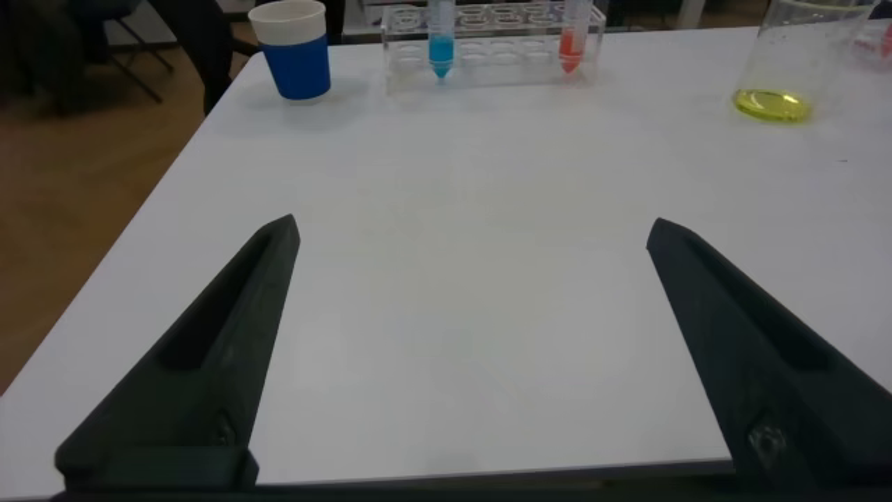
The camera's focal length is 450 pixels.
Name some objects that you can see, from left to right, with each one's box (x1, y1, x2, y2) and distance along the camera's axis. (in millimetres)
black chair: [149, 0, 234, 114], 809 mm
blue and white cup: [248, 0, 330, 102], 444 mm
clear plastic tube rack: [380, 0, 606, 93], 581 mm
test tube: [428, 0, 454, 79], 484 mm
test tube: [559, 0, 592, 74], 498 mm
glass beaker: [733, 0, 879, 123], 392 mm

